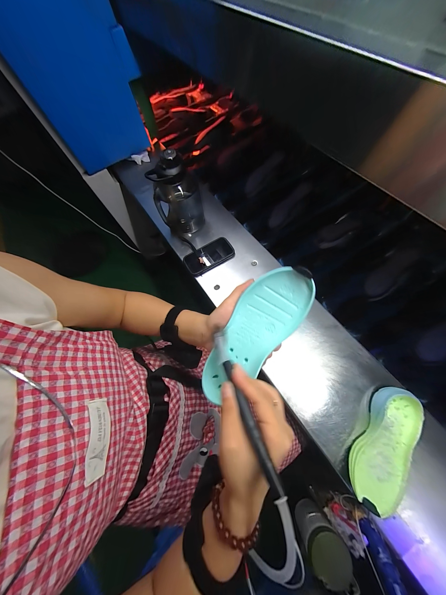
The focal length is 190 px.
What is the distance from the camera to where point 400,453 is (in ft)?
1.241

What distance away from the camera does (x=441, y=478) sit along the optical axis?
377 mm

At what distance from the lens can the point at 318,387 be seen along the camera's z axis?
451 mm

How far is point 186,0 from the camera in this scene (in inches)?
14.56

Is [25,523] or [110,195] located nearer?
[25,523]

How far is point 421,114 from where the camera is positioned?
1.447 ft

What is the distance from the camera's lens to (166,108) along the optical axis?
107.2 cm

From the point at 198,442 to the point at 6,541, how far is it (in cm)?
28.0

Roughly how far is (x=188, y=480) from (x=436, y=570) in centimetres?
46.1

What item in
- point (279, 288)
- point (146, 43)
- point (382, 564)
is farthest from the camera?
point (146, 43)

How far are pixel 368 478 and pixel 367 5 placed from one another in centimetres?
73.6

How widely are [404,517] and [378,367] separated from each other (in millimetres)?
268

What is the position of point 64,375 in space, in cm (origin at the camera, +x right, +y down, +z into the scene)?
(-15.0, 7.4, 18.1)

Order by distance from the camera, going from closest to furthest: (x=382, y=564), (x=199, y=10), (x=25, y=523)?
(x=25, y=523)
(x=382, y=564)
(x=199, y=10)

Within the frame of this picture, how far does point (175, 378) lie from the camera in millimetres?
361

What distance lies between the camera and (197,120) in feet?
3.376

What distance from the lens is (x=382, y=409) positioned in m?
0.396

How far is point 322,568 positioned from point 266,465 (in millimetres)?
440

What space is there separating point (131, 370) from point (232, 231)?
0.509 m

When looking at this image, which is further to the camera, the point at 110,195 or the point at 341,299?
the point at 110,195

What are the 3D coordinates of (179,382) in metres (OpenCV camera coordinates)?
(-0.081, 0.161, 0.361)

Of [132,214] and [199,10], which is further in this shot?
[132,214]

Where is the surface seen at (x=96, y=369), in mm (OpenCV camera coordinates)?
(-144, 82, 217)
